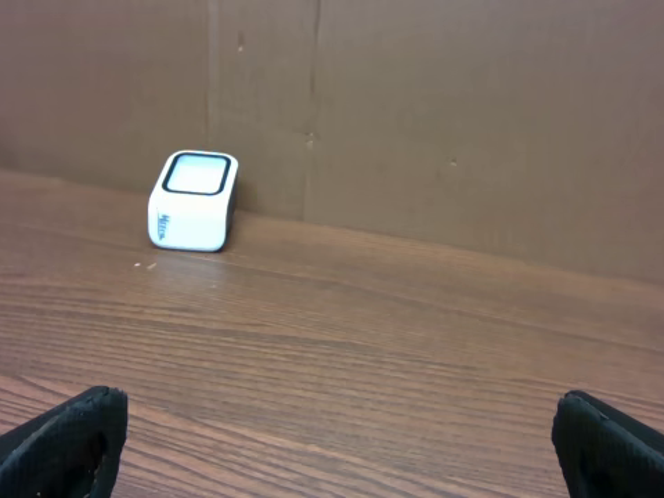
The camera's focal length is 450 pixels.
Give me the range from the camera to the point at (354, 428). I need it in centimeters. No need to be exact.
32 centimeters

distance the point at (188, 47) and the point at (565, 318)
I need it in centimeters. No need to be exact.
57 centimeters

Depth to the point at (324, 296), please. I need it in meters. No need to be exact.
0.48 meters

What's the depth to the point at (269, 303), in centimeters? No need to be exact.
46 centimeters

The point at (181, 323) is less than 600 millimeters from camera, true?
Yes

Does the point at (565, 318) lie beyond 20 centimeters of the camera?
Yes

